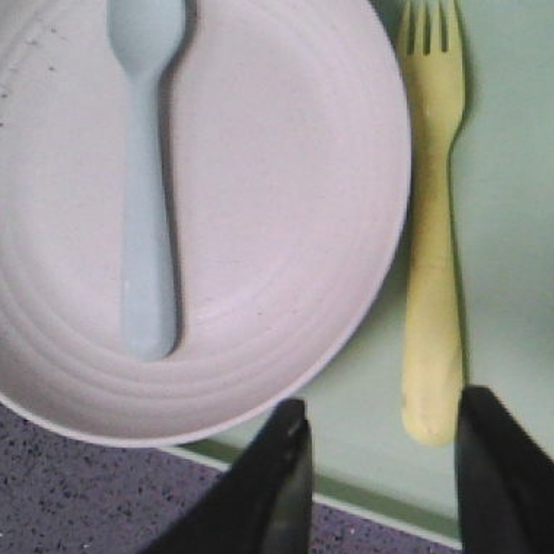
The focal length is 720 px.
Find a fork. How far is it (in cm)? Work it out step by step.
Location: (430, 56)
Opposite edges: (429, 5), (436, 444)
Apparent size = sqrt((436 - 429)^2 + (444 - 5)^2) = 439 px
Physical size: about 15.5 cm
Distance = focal length * physical size / apparent size = 720 * 15.5 / 439 = 25.4 cm
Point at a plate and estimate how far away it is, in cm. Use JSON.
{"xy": [287, 145], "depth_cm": 26.5}
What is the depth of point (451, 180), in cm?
25.5
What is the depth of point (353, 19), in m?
0.243
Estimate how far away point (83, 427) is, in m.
0.253
